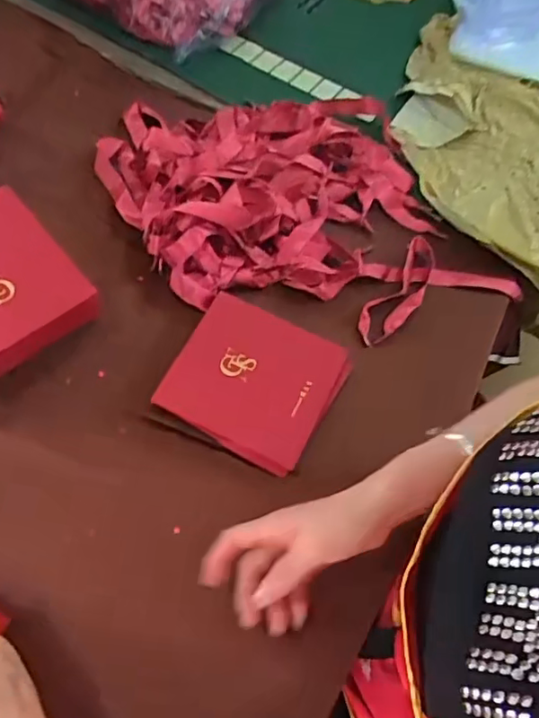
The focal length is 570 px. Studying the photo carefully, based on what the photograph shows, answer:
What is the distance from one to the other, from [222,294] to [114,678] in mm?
355

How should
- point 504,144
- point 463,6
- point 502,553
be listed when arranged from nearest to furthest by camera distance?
point 502,553 < point 504,144 < point 463,6

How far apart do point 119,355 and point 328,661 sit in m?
0.333

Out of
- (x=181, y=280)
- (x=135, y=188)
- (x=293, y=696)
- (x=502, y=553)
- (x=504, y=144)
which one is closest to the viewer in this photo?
(x=502, y=553)

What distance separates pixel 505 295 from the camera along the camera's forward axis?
670 millimetres

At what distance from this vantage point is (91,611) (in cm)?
43.0

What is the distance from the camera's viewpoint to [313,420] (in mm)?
517

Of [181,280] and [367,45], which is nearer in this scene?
[181,280]

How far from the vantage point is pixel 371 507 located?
0.395 meters

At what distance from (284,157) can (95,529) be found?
456mm

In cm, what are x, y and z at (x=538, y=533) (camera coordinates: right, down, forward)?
(12.7, 8.4, 26.9)

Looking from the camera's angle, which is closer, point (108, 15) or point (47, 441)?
point (47, 441)

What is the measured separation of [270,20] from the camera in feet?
2.937

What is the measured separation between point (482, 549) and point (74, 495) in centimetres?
31.9

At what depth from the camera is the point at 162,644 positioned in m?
0.434

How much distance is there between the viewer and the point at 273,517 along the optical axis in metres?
0.398

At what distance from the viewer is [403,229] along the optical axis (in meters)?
0.701

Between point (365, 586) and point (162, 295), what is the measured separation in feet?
1.127

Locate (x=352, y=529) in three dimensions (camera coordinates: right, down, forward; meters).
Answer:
(0.057, 0.121, 0.387)

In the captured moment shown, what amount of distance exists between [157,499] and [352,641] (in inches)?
8.10

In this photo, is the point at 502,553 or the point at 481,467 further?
the point at 481,467

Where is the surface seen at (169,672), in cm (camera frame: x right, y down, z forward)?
(-8.1, 25.4, 42.4)

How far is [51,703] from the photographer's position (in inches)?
15.06
